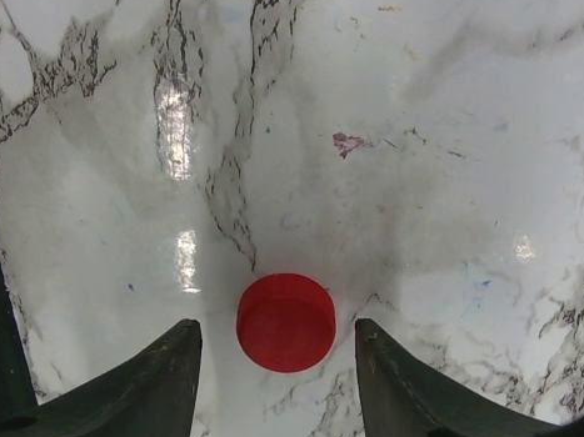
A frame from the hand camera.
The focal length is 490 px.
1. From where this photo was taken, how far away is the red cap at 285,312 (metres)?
The red cap at 285,312 sits about 0.147 m away.
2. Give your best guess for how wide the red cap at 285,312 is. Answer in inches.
Approximately 1.2 in.
